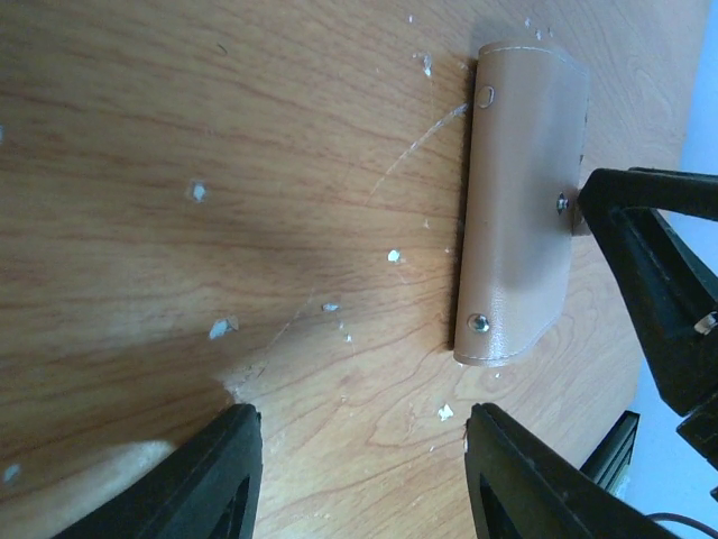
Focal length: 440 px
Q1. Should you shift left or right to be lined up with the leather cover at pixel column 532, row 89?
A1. Right

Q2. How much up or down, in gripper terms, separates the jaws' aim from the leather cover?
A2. Up by 66 mm

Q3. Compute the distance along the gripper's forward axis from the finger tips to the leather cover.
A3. About 78 mm

